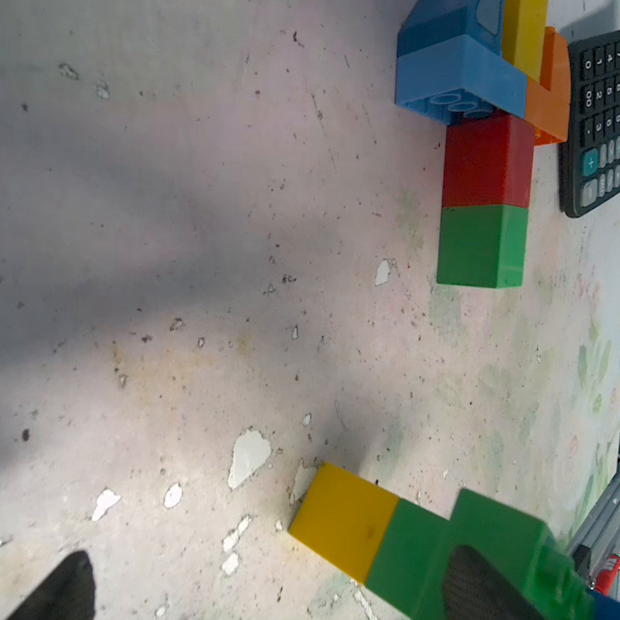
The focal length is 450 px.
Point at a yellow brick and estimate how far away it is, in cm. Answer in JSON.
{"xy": [346, 514], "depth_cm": 17.2}
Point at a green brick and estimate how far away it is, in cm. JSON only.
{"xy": [484, 233], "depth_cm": 22.2}
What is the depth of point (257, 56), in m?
0.15
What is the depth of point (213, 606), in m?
0.16
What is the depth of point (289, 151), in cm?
16.5
